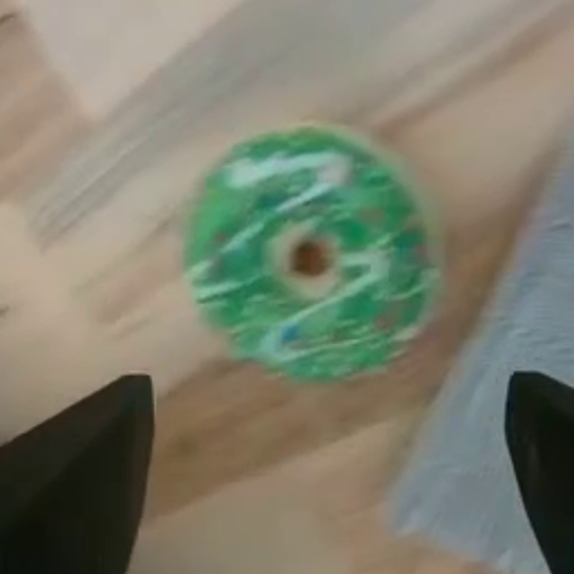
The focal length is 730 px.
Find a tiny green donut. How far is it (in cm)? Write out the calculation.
Position in the image: (311, 244)
Endpoints: (312, 126), (312, 378)
Size in the image = 378 - 126 = 252 px
True size ≈ 4.9 cm
Depth = focal length * true size / size in the image = 730 * 4.9 / 252 = 14.2 cm
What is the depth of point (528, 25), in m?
0.126
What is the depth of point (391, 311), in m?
0.137
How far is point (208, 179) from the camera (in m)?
0.144
